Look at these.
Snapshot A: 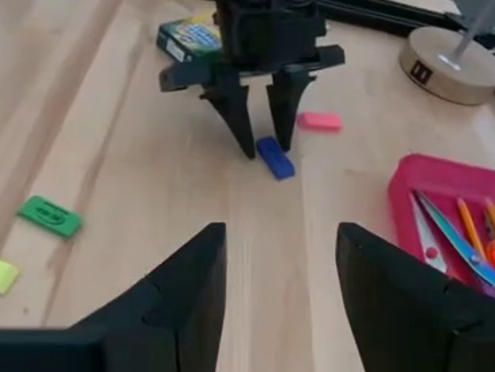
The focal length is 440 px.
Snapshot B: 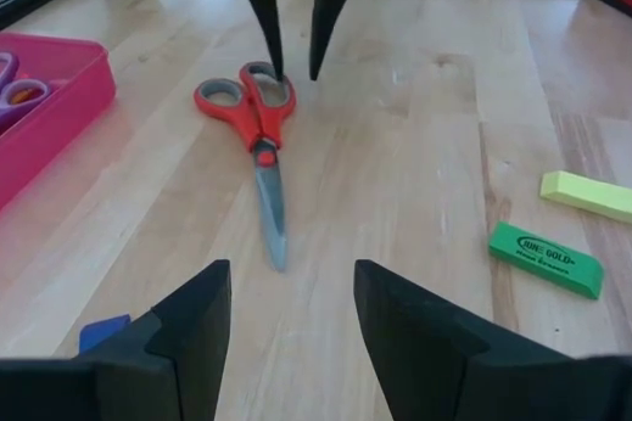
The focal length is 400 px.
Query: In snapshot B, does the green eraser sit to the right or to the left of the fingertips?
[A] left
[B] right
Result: B
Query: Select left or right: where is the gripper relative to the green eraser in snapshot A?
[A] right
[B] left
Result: A
